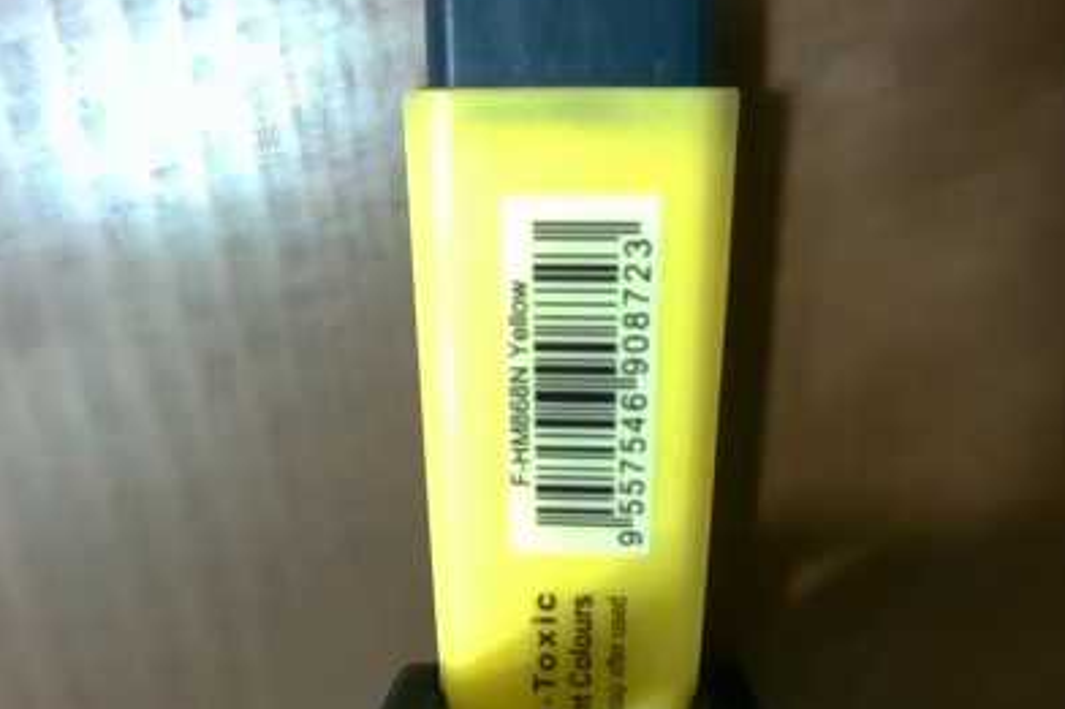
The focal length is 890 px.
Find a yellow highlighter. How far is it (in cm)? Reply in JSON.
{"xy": [569, 118], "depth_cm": 6.4}
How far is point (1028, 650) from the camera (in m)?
0.090
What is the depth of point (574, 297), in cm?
6.8
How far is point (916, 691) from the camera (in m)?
0.093
